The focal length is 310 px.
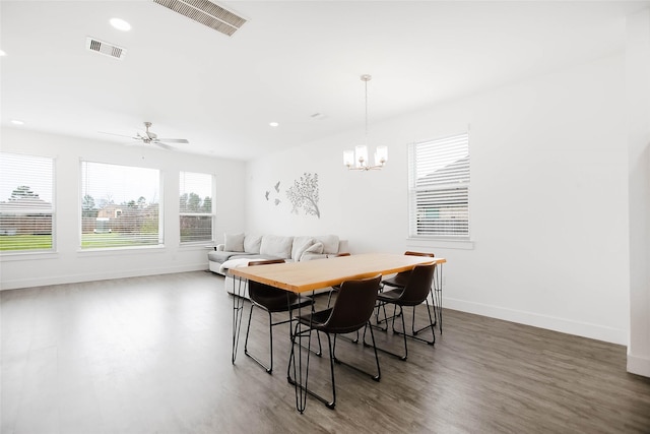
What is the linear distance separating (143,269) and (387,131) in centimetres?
587

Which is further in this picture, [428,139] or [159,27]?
[428,139]

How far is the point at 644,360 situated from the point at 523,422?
4.65 ft

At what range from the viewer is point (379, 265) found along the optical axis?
9.54 feet

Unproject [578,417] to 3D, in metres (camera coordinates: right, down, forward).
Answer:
(1.56, 1.23, 1.93)

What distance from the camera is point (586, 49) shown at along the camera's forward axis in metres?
3.02

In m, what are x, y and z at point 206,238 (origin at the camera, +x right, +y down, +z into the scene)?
(-3.01, 0.54, 8.01)

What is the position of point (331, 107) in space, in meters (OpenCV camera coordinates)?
(0.09, -1.57, 4.50)

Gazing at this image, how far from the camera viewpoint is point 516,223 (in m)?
3.73

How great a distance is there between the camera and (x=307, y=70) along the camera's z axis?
11.1 feet

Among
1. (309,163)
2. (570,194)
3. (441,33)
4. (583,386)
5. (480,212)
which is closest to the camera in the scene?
(583,386)

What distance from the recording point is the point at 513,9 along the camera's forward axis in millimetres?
2453

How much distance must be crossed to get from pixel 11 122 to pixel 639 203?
8211 mm

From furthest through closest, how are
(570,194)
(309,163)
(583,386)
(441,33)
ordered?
(309,163), (570,194), (441,33), (583,386)

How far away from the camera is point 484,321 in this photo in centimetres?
376

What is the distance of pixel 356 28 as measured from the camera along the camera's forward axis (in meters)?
2.66

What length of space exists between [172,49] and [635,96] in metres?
3.99

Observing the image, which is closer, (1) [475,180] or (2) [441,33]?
(2) [441,33]

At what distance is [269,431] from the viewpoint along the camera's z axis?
1.82 m

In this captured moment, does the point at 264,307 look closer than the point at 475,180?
Yes

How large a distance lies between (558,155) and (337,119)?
9.78ft

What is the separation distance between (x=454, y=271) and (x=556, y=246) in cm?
120

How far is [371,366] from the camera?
2645 millimetres
